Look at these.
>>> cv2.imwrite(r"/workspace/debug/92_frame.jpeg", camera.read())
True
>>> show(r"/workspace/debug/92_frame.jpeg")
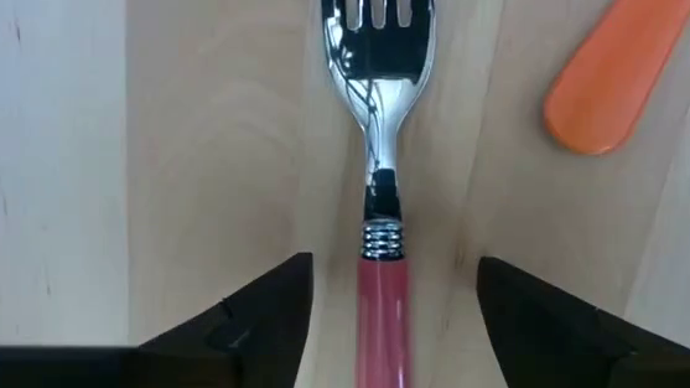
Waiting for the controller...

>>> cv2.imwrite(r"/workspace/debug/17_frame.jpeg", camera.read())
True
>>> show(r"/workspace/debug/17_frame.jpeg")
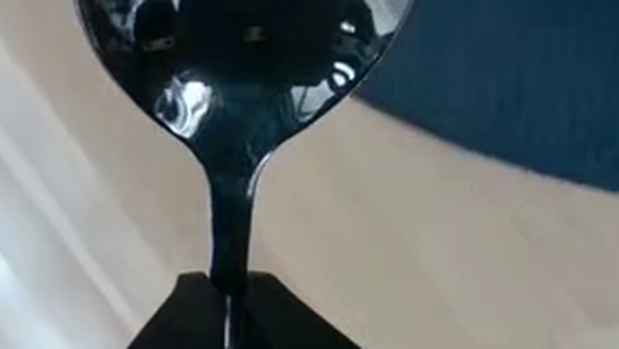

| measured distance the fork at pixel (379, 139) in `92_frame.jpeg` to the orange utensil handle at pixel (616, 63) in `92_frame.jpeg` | 55 mm. |
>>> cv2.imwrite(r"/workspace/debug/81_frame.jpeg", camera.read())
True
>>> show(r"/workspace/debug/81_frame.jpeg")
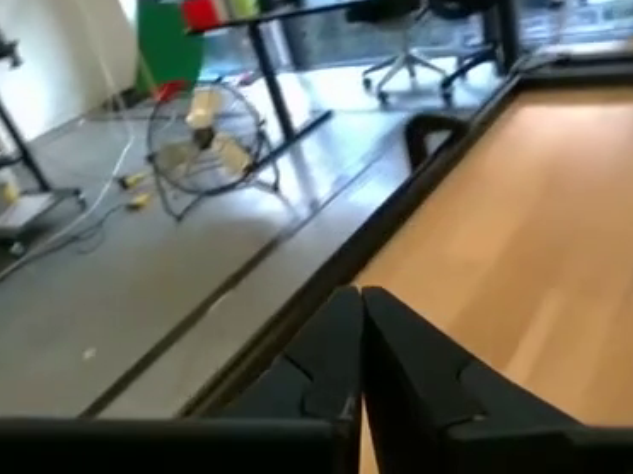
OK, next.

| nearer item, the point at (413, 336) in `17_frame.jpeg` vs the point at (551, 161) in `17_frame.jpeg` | The point at (551, 161) in `17_frame.jpeg`. |
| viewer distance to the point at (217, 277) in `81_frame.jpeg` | 2205 mm. |
